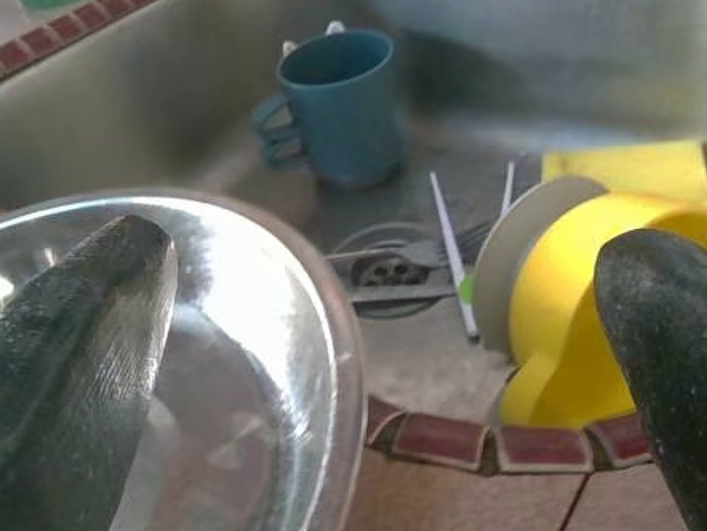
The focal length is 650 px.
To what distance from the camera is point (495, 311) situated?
30.5cm

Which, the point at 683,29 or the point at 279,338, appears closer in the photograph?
the point at 279,338

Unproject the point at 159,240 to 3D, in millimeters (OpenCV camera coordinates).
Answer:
(-28, -4, 92)

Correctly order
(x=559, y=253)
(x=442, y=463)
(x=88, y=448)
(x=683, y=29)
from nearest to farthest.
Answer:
(x=88, y=448) < (x=442, y=463) < (x=559, y=253) < (x=683, y=29)

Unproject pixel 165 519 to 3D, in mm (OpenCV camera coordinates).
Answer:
(-39, 52, 135)

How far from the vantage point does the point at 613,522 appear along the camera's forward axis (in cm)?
12.0

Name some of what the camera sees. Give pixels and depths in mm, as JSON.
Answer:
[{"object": "yellow cup", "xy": [560, 295], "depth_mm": 258}, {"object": "dark blue mug", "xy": [335, 104], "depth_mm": 416}]

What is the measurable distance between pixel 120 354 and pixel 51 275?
1.3 cm

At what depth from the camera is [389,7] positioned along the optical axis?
0.46 meters

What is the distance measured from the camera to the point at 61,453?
0.06 m

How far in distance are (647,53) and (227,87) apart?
29.9cm

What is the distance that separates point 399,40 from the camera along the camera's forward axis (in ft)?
1.55

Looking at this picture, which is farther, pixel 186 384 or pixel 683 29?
pixel 683 29

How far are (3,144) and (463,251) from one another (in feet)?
0.93

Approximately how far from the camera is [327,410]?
0.12 m

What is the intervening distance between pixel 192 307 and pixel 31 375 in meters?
0.10

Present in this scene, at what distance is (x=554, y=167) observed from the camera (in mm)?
415

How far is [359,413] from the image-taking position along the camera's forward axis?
0.11 meters
